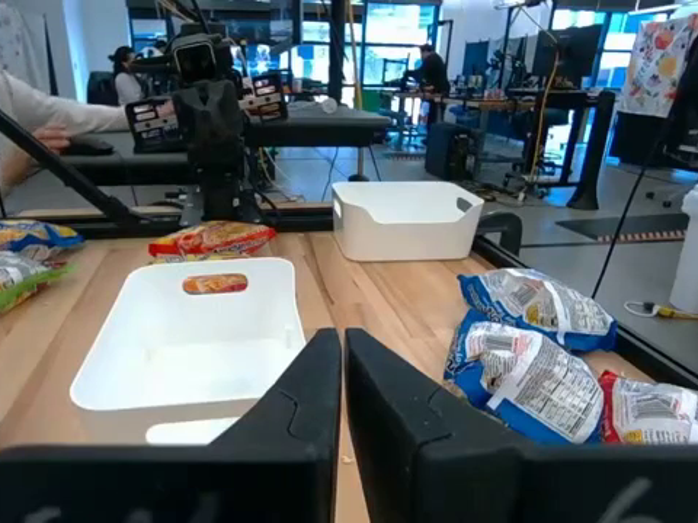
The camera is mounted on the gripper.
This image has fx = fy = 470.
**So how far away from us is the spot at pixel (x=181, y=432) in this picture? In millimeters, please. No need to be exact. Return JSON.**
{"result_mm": 249}

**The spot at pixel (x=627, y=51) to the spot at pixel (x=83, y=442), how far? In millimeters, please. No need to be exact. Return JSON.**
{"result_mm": 6479}

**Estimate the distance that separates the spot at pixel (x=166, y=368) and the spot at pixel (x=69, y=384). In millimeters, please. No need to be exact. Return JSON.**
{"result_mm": 76}

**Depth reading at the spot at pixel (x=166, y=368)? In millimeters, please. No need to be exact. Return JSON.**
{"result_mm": 386}

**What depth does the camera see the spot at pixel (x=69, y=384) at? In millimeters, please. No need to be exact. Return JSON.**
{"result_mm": 354}

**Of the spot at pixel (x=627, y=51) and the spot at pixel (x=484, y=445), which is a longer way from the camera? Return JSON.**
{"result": "spot at pixel (x=627, y=51)"}

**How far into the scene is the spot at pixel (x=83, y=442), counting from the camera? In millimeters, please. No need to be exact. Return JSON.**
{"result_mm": 298}

